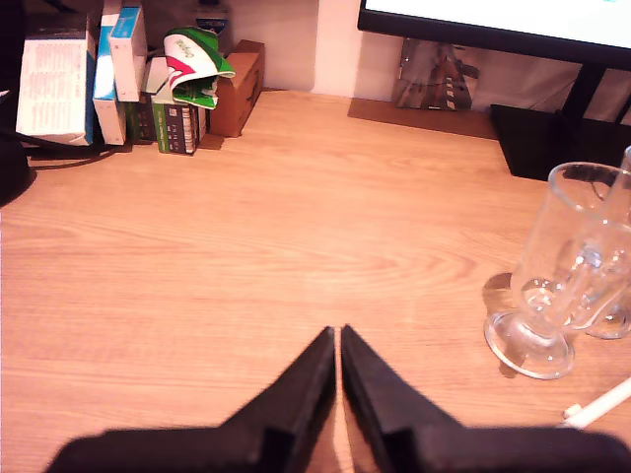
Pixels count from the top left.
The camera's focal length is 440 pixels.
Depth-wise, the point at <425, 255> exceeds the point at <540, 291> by 113 mm.
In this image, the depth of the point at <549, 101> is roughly 595 mm.
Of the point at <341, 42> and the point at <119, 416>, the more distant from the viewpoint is the point at <341, 42>.
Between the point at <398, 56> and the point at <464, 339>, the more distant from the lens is the point at <398, 56>.
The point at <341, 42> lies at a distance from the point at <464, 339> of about 418 mm.
